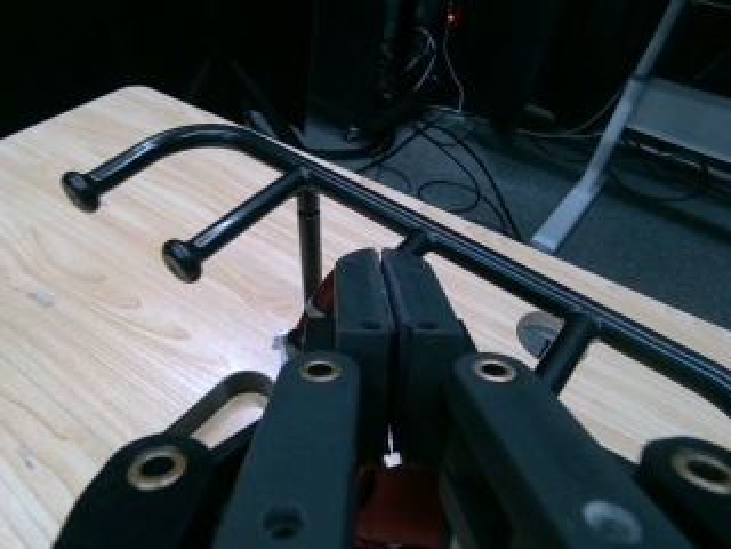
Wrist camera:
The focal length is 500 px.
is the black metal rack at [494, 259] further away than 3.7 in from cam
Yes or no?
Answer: Yes.
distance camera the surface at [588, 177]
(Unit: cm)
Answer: 151.9 cm.
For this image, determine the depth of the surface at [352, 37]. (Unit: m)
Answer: 1.377 m.
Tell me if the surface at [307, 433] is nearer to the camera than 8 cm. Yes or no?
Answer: Yes.
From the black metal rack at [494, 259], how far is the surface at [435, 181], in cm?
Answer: 150.2 cm.
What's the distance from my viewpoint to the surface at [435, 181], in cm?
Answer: 159.2 cm.
